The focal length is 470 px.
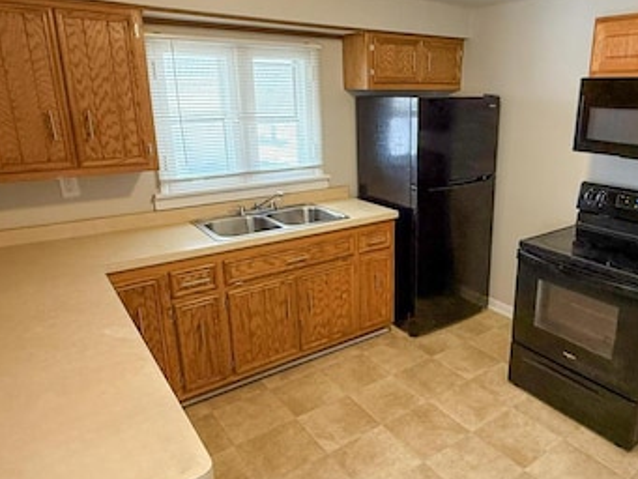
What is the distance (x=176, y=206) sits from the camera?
306cm

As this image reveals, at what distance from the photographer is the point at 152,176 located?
2.96m

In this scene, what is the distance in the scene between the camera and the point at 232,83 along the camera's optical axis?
311cm

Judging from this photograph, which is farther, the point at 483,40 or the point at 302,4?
the point at 483,40

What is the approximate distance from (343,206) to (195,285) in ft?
3.90

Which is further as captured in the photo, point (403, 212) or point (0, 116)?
point (403, 212)

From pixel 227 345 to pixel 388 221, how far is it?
1.24 metres

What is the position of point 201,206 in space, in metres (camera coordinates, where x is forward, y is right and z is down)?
(3.13, -0.69, -0.21)

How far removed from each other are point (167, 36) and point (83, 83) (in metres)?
0.63

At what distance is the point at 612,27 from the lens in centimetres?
217

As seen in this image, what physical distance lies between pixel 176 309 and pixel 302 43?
1873 mm

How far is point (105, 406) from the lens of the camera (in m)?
1.33

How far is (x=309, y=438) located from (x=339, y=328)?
2.75 feet

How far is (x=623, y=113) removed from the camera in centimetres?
219

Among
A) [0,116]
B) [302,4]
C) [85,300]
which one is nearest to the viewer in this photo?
[85,300]

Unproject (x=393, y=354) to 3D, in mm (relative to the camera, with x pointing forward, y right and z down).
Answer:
(3110, 523, 759)

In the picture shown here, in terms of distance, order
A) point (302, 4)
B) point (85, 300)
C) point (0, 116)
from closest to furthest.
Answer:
point (85, 300)
point (0, 116)
point (302, 4)

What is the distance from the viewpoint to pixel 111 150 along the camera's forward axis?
8.43 feet

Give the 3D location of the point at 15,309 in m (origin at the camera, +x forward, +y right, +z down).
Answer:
(1.95, -1.05, 0.25)

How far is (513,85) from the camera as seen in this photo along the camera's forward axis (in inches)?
125

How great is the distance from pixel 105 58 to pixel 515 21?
2.52m

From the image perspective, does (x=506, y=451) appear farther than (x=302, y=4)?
No

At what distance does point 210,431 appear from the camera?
2.58 meters
